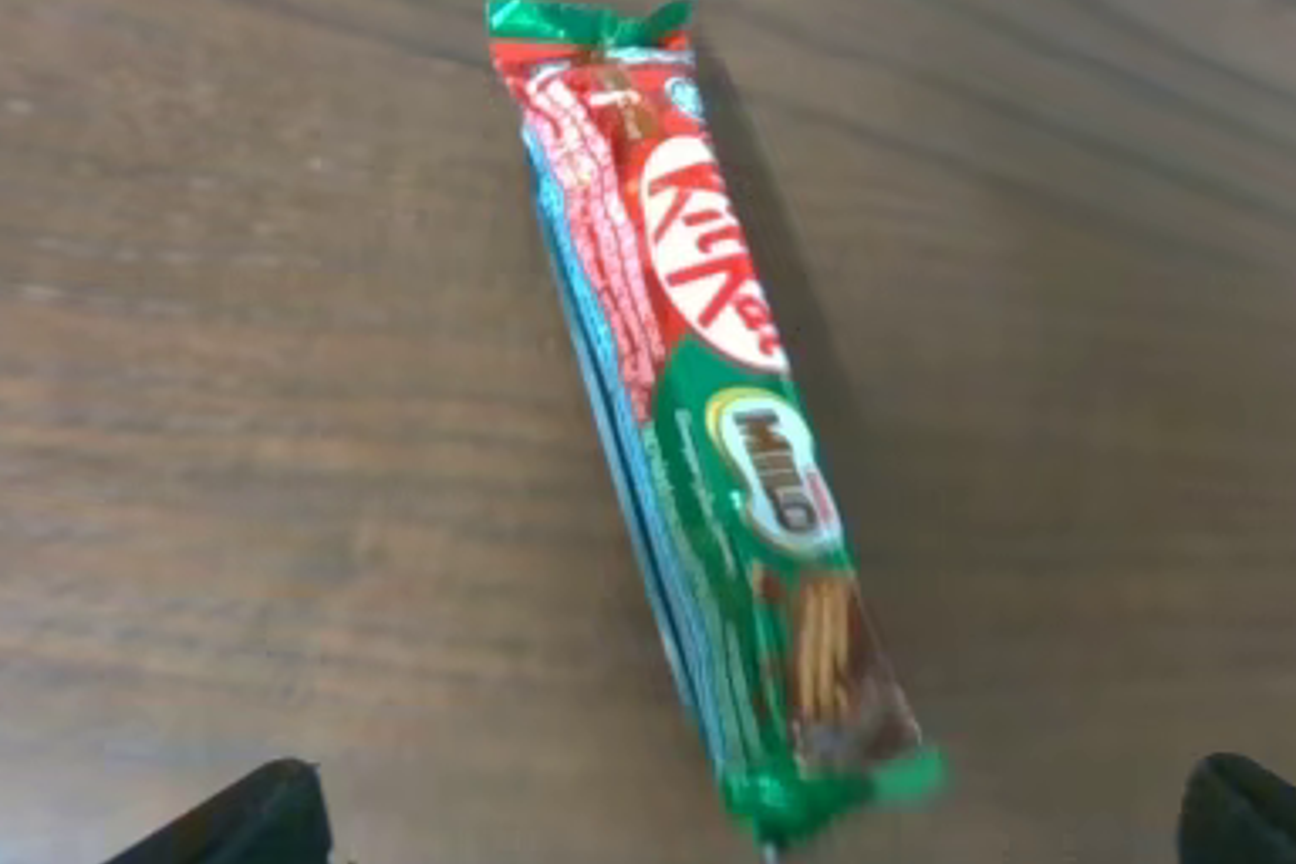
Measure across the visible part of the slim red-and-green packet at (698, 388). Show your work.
True size ≈ 13.6 cm
Endpoints: (572, 5), (840, 816)
Apparent size = √((840 − 572)² + (816 − 5)²) = 854 px
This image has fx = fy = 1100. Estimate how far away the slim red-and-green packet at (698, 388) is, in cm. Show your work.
Distance from the camera = focal length × true size ÷ apparent size = 1100 × 13.6 ÷ 854 = 17.5 cm
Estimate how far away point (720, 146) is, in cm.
20.4
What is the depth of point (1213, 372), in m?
0.217
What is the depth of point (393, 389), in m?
0.182
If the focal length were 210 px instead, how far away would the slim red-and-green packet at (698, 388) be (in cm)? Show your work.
Distance from the camera = focal length × true size ÷ apparent size = 210 × 13.6 ÷ 854 = 3.3 cm
